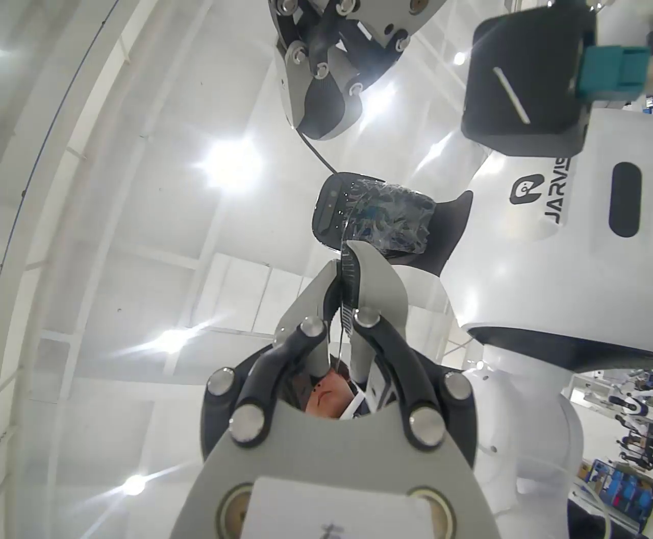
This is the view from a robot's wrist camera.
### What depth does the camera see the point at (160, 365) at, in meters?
The distance between the lens and the point at (160, 365) is 3.80 metres.

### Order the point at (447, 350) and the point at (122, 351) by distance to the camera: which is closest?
In the comparison between the point at (447, 350) and the point at (122, 351), the closer to the camera is the point at (122, 351).

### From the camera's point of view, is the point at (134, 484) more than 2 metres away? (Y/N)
Y

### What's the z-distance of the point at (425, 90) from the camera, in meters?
The distance between the camera and the point at (425, 90) comes out to 4.65 metres.

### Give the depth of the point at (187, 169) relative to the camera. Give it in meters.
The image puts the point at (187, 169) at a depth of 3.56 metres.

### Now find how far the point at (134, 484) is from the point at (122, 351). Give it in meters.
The distance of the point at (122, 351) from the point at (134, 484) is about 2.38 metres.

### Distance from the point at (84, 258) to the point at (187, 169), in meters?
A string stretched from the point at (187, 169) to the point at (84, 258) would measure 2.05 metres.

